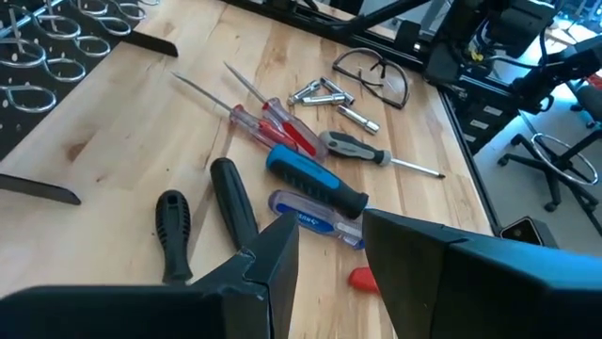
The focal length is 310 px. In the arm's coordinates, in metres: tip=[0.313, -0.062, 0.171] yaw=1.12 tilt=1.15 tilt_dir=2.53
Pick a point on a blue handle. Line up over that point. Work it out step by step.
Blue handle: pixel (315, 179)
Going straight down, the gripper lands: below the picture
Gap right in the picture ≈ 0.053 m
Gap up in the picture ≈ 0.162 m
Picture right, in the arm's axes = (cos(yaw), sin(yaw)) = (cos(1.12), sin(1.12)) = (0.436, 0.900)
Picture up, in the arm's axes = (-sin(yaw), cos(yaw)) = (-0.900, 0.436)
Move = gap right × picture right + gap up × picture up = 0.053 × (0.436, 0.900) + 0.162 × (-0.900, 0.436) = (-0.123, 0.118) m
New position = tip + move = (0.313, -0.062) + (-0.123, 0.118) = (0.190, 0.056) m
Length of the move = √((-0.123)² + 0.118²) = 0.170 m
Lined up to begin with (within 0.02 m)? 0.170 ≥ 0.02, so no
